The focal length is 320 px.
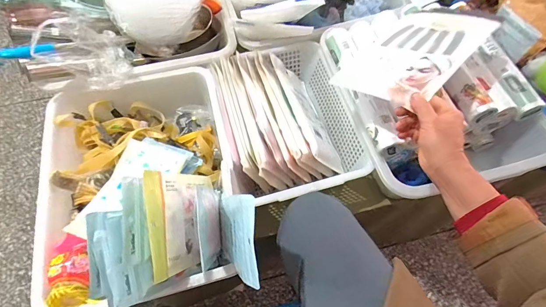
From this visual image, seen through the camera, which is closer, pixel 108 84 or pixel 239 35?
pixel 108 84

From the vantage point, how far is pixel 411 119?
1.565 feet

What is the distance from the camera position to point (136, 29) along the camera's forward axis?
702 millimetres

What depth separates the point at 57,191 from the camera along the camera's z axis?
0.609 m

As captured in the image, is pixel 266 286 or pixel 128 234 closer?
pixel 128 234

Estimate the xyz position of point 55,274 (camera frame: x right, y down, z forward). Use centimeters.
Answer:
(-34.1, 19.0, 50.6)

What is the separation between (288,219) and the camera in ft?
1.918

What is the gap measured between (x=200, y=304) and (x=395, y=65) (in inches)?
34.44

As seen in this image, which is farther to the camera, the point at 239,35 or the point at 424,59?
the point at 239,35

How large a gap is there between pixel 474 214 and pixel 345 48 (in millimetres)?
403

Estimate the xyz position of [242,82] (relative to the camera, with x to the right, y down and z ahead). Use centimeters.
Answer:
(-6.5, -14.9, 67.7)

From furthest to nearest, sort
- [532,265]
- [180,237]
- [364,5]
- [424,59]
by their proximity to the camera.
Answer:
[364,5], [424,59], [180,237], [532,265]

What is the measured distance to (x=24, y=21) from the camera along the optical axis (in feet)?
2.362

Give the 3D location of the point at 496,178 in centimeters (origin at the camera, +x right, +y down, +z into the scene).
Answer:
(48.8, 5.4, 70.6)

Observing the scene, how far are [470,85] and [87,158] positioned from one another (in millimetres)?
771

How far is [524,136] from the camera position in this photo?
24.72 inches

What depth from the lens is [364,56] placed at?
0.595 m

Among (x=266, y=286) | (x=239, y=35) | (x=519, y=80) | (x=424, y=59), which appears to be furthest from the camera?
(x=266, y=286)

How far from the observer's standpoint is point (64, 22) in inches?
24.48

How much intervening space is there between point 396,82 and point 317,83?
12.52 inches

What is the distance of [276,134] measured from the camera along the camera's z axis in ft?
2.063

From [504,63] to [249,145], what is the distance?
531mm

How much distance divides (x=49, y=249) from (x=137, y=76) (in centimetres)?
37.5
